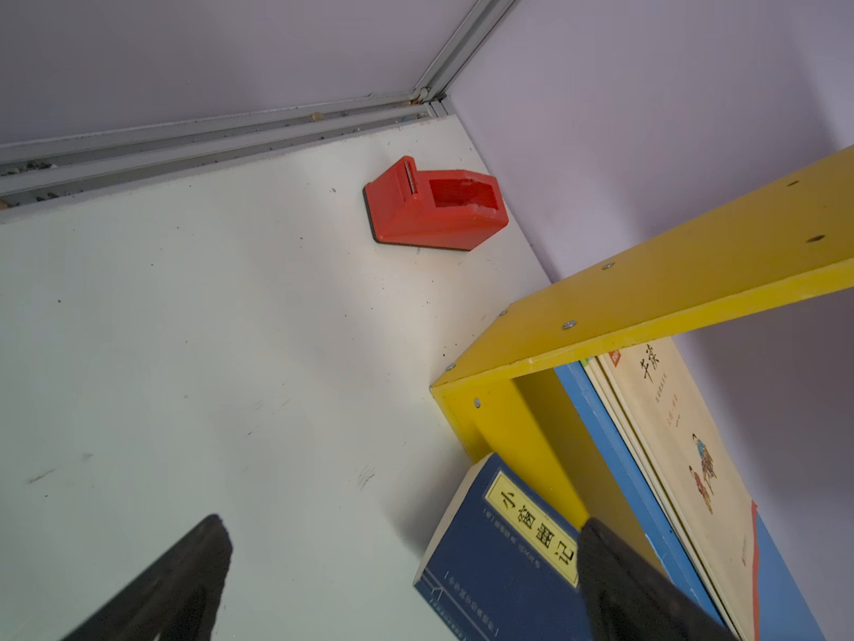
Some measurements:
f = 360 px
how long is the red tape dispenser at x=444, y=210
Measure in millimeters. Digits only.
155
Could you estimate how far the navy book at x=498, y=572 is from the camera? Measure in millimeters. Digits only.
254
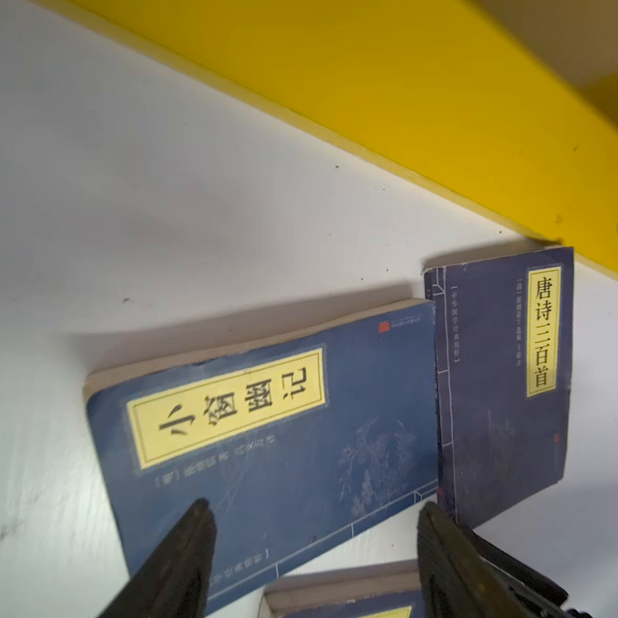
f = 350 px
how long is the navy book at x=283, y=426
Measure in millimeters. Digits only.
185
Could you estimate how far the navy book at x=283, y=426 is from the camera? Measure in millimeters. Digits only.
185
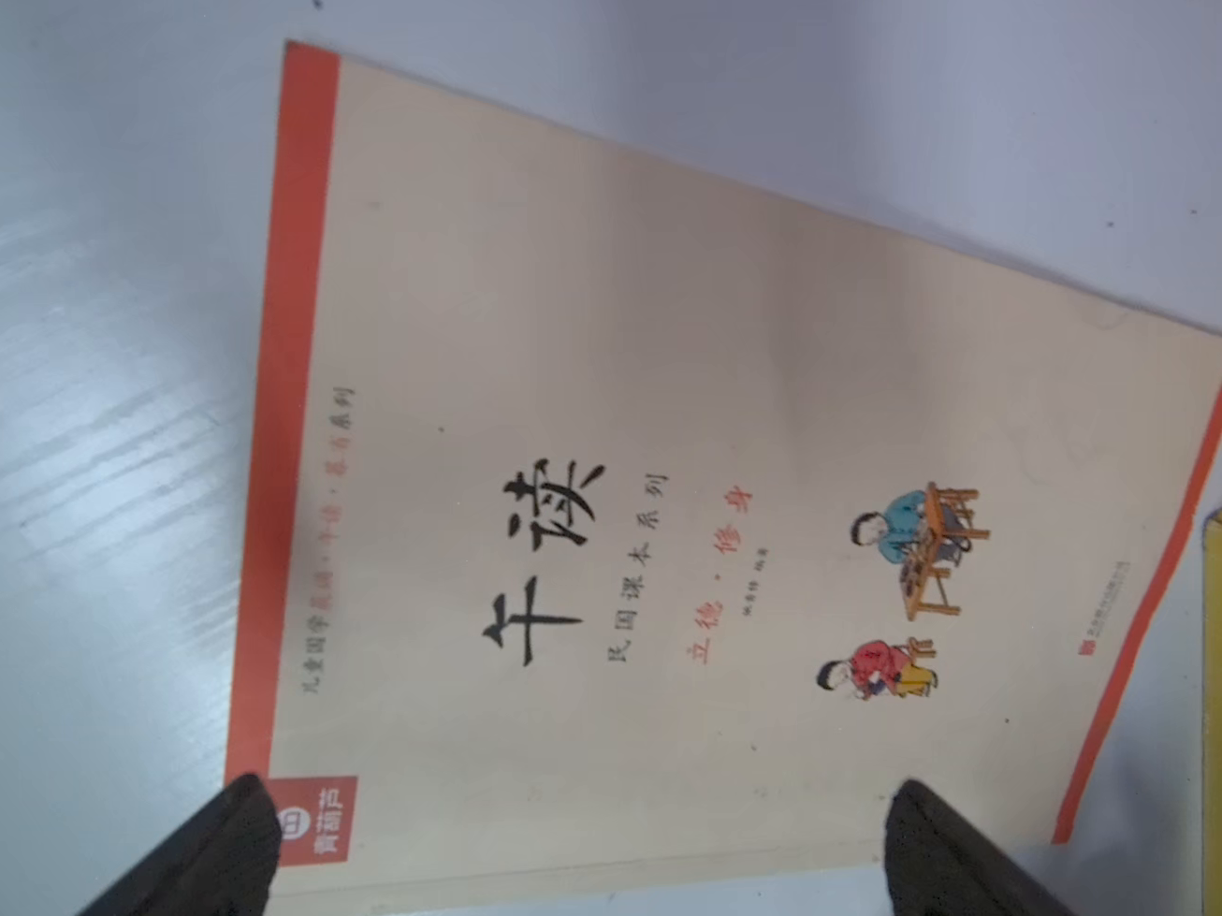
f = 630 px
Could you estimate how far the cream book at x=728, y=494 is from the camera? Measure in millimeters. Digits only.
147
